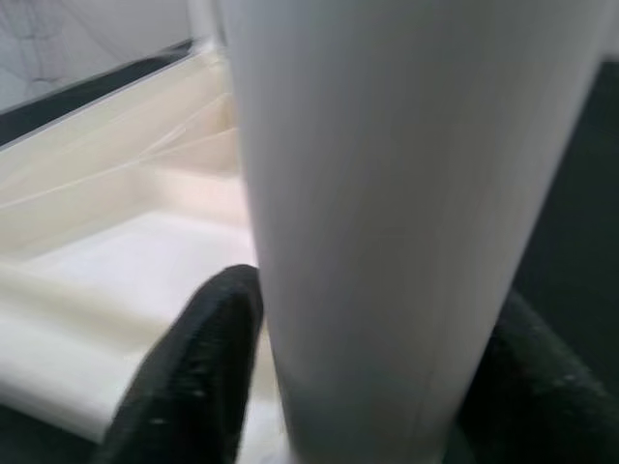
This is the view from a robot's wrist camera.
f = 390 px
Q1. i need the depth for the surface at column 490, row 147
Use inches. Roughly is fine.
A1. Around 2 inches.

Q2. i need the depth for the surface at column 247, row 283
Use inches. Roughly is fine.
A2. Around 3 inches.

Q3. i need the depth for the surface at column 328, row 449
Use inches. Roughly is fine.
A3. Around 3 inches.

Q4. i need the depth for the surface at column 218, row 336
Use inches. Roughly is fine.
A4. Around 3 inches.

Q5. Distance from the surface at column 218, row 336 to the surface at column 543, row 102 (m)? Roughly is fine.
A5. Roughly 0.07 metres.

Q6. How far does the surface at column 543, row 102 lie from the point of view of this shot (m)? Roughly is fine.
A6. Approximately 0.06 metres.

